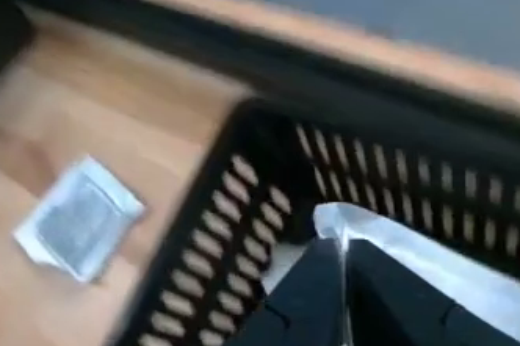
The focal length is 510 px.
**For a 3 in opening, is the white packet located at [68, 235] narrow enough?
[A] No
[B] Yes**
B

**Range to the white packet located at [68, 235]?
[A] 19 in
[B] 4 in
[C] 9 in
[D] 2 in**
C

